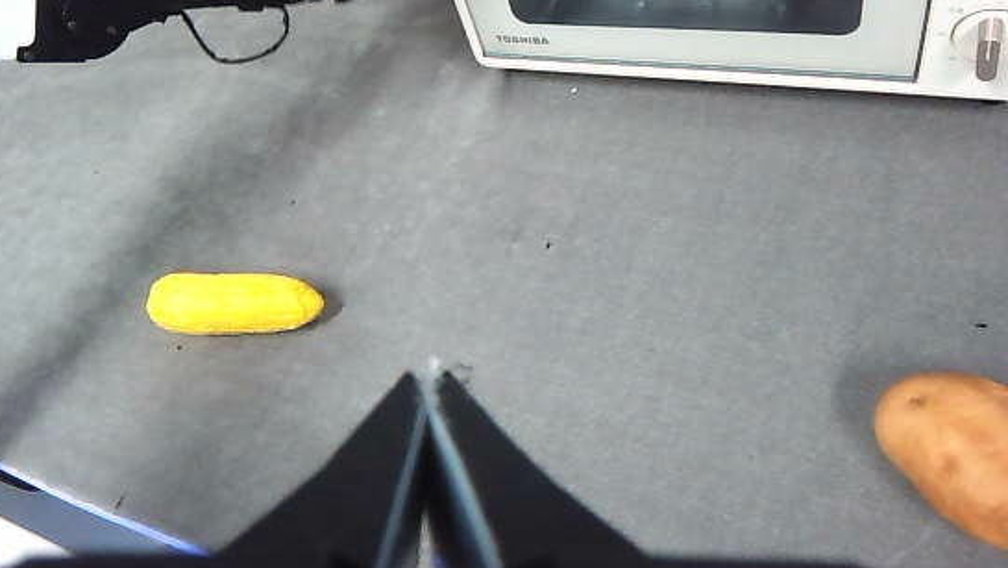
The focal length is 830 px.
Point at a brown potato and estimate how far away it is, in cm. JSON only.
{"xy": [955, 456], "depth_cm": 36.9}
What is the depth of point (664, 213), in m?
0.54
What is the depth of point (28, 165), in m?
0.79
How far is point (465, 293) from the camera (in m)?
0.56
